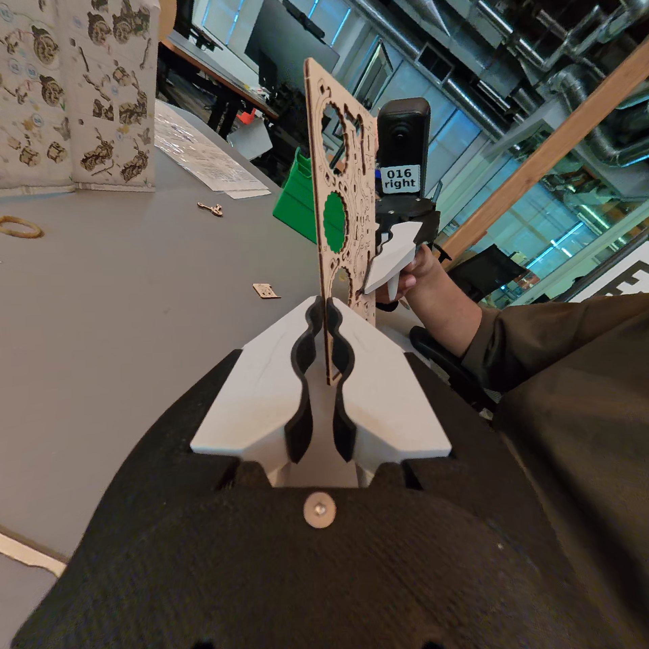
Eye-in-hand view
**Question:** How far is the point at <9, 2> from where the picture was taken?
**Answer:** About 16.3 centimetres

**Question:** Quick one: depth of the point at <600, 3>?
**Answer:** About 245.3 centimetres

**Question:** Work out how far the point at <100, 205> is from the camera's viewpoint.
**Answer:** About 25.0 centimetres

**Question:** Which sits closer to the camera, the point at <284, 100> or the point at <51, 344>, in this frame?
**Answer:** The point at <51, 344>

